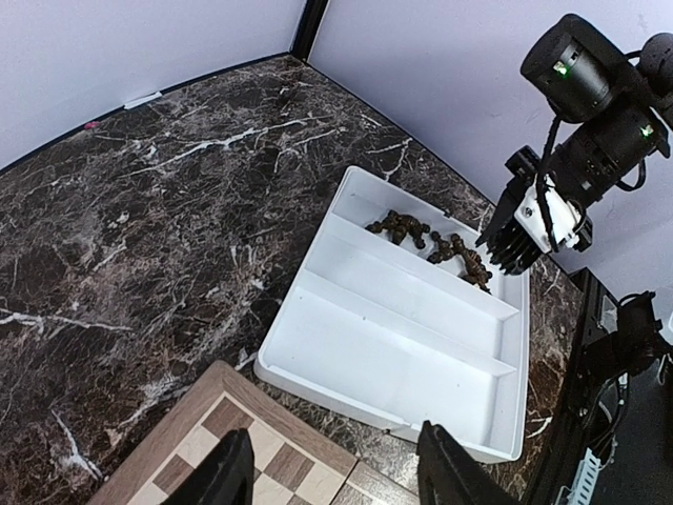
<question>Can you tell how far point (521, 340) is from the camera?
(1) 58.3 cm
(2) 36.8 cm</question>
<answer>2</answer>
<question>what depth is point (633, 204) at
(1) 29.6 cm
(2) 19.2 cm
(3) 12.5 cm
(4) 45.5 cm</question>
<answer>4</answer>
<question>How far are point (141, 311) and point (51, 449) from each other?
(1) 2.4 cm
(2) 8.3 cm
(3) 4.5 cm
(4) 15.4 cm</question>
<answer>4</answer>
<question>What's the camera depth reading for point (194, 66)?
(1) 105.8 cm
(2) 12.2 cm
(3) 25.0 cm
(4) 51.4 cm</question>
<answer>4</answer>
